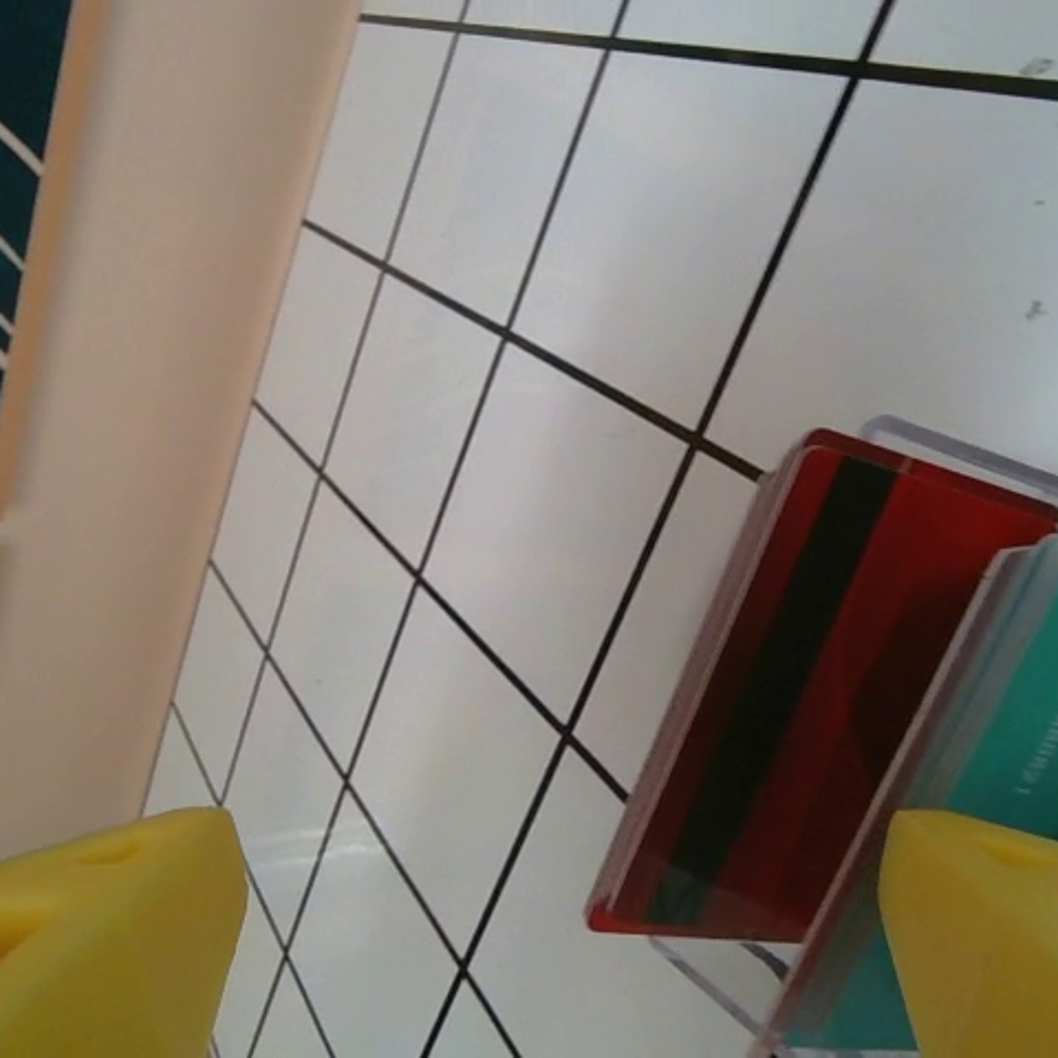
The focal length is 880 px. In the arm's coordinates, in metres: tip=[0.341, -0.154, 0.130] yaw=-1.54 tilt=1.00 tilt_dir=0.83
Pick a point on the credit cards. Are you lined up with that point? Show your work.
Credit cards: pixel (821, 684)
Where the gripper would land, going straight down: (896, 794)
Error right in the picture ≈ -0.003 m
Error up in the picture ≈ 0.018 m
Picture right, in the arm's axes = (cos(yaw), sin(yaw)) = (cos(-1.54), sin(-1.54)) = (0.031, -1.000)
Picture up, in the arm's axes = (-sin(yaw), cos(yaw)) = (1.000, 0.031)
Move = error right · picture right + error up · picture up = -0.003 · (0.031, -1.000) + 0.018 · (1.000, 0.031) = (0.018, 0.004) m
New position = tip + move = (0.341, -0.154) + (0.018, 0.004) = (0.359, -0.150) m
Distance to move = √(0.018² + 0.004²) = 0.018 m
Lined up (within 0.02 m)? 0.018 < 0.02, so yes
